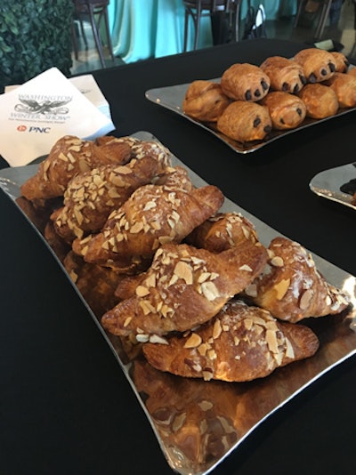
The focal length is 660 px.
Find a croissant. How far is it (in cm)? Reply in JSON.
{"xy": [233, 347], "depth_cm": 58.6}
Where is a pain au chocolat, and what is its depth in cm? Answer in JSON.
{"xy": [245, 121], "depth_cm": 94.2}
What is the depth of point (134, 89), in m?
1.192
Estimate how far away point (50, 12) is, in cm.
125.3
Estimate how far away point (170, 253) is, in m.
0.615
